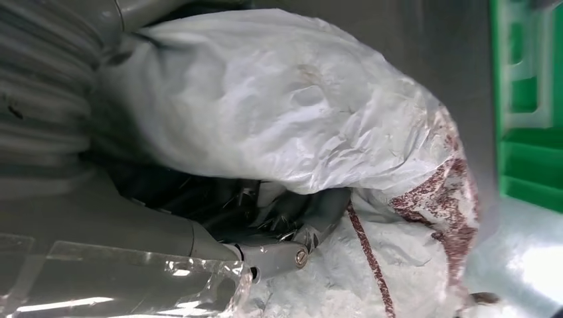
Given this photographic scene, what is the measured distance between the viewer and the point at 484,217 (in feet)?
1.119

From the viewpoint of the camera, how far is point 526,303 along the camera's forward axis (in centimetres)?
45.2
